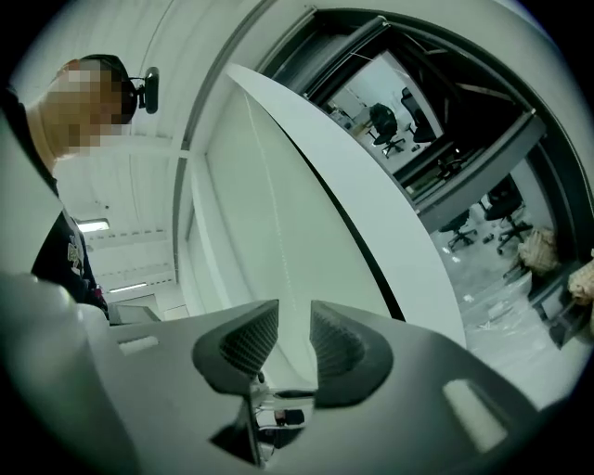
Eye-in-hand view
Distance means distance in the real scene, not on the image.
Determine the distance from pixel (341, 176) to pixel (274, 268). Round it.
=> 46 cm
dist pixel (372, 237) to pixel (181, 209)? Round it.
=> 218 cm
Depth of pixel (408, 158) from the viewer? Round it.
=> 229 cm
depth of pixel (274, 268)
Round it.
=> 58 cm
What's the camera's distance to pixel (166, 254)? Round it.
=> 257 cm
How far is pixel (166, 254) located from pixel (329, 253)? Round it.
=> 381 cm
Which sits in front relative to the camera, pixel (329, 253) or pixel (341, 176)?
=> pixel (341, 176)
